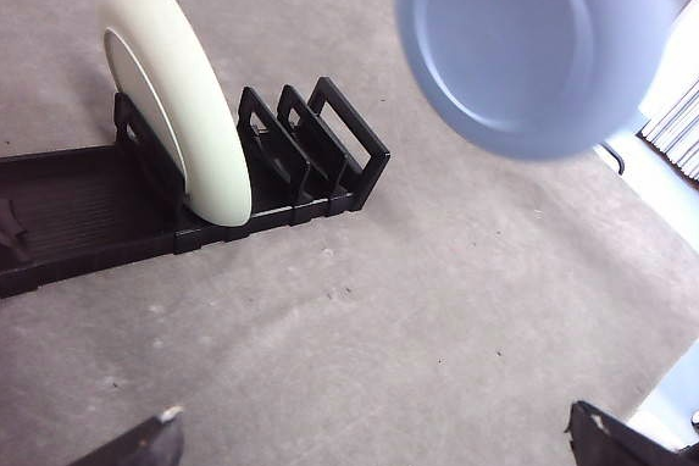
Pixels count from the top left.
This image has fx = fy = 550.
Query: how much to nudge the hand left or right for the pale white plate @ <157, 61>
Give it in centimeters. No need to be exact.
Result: Just about 13 centimeters left.
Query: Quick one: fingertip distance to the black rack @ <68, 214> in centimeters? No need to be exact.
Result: Close to 40 centimeters.
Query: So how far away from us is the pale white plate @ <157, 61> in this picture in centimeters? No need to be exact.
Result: About 33 centimeters.
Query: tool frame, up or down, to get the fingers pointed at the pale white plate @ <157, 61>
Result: Move the gripper up.
